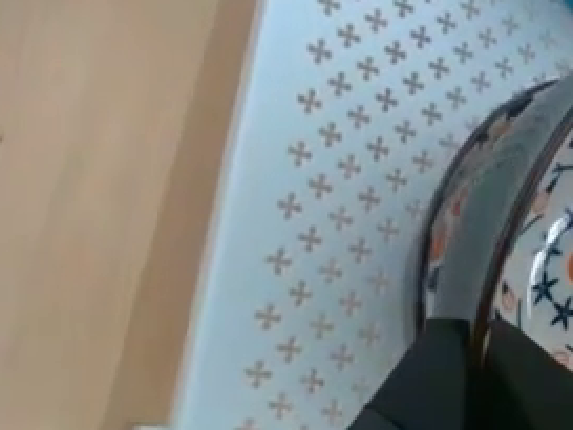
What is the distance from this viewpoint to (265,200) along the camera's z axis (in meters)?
0.220

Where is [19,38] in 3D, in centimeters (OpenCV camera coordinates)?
(-12.8, -8.6, 36.0)

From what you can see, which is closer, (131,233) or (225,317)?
(225,317)

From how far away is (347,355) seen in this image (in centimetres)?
21.9

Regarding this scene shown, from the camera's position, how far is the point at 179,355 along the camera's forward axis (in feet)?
1.155

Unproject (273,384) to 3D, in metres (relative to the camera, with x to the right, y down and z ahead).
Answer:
(-0.003, 0.052, 0.210)

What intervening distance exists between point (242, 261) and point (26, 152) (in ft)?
0.593

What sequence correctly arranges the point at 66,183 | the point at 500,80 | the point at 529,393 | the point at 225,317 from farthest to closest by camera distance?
the point at 66,183
the point at 500,80
the point at 225,317
the point at 529,393

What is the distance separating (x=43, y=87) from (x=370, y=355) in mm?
228

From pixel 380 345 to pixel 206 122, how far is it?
196 millimetres

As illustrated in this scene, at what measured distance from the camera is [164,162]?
0.369m

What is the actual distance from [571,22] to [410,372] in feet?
0.778

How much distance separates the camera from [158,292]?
355 millimetres

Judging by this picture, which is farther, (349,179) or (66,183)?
(66,183)

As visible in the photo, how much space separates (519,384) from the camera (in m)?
0.074

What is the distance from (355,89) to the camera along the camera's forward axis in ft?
0.777

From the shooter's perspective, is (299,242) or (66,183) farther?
(66,183)

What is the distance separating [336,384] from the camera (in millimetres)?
216

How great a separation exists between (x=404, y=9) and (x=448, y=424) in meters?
0.208

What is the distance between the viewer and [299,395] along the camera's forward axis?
212mm

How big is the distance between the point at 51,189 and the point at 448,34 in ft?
0.677

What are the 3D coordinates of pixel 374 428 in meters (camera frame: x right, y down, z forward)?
(0.009, 0.022, 0.067)

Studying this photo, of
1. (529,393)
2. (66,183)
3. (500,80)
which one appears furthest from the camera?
(66,183)
